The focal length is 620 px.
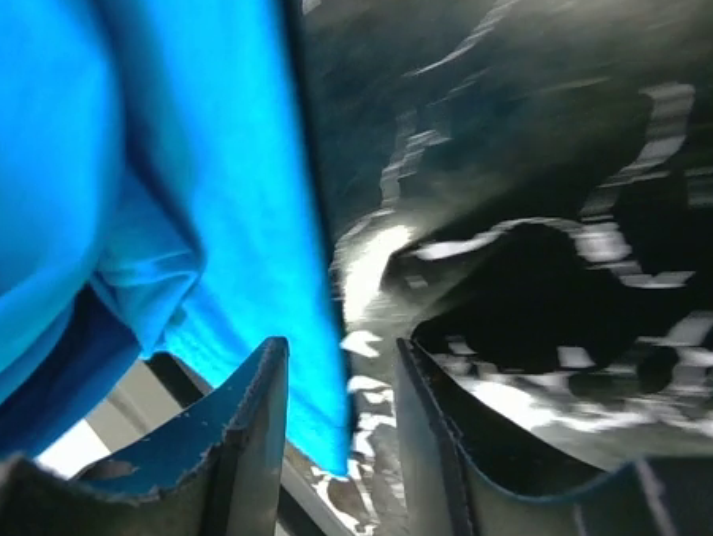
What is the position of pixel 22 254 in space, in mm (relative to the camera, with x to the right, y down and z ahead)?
(-98, -4, 180)

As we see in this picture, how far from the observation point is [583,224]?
0.106 metres

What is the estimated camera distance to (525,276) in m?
0.118

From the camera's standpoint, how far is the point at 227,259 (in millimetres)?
180

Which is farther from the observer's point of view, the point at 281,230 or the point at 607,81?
the point at 281,230

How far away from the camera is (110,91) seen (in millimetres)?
161

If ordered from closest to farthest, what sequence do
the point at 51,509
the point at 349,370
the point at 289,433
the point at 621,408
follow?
the point at 51,509
the point at 621,408
the point at 349,370
the point at 289,433

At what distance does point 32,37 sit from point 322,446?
0.456 feet

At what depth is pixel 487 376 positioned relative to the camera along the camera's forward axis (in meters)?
0.137

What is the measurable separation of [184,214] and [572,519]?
159 mm

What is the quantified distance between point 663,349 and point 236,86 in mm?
105

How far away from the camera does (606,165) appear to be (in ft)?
0.324

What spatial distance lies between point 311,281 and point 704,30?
102mm

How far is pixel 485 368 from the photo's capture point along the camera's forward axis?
0.446 ft

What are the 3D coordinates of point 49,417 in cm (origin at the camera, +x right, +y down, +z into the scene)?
(-9.8, 4.8, 19.6)

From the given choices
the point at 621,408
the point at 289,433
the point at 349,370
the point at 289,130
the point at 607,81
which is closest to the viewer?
the point at 607,81

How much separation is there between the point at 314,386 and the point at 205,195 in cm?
6.2

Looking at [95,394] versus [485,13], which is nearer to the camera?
[485,13]

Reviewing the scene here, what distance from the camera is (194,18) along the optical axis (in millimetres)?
143

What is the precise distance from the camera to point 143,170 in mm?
185

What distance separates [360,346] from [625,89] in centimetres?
9.2

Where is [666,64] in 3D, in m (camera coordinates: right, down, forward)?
(0.043, -0.029, 0.087)

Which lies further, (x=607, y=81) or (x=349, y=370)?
(x=349, y=370)
